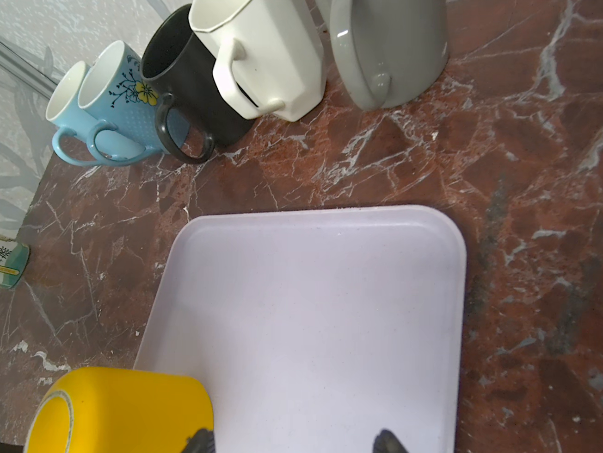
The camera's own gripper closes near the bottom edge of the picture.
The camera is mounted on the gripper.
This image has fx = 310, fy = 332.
<question>Measured only along the gripper's pointing direction, how far away from the fingertips is the base-up grey mug seen at [388, 26], in inches? Round it.</question>
<answer>7 inches.</answer>
<question>How far the fingers are from the black mug seen at [178, 60], in inches? Round it.</question>
<answer>12 inches.</answer>
<question>Is the yellow mug seen at [113, 425] inside 10 inches of the manipulator's finger tips?</question>
<answer>Yes.</answer>
<question>What lateral offset separates the base-up grey mug seen at [388, 26] from the gripper's fingertips, in inches? Round it.</question>
<answer>Right 3 inches.</answer>
<question>Fingertips to the handle seen at [231, 51]: how far, in inches? Round it.</question>
<answer>9 inches.</answer>
<question>From this vantage point, how far off is the white mug seen at [252, 24], in inches? Round it.</question>
<answer>9 inches.</answer>
<question>Is moving up or moving down in the wrist cam view what aims the gripper at the base-up grey mug seen at [388, 26]?</question>
<answer>Up.</answer>
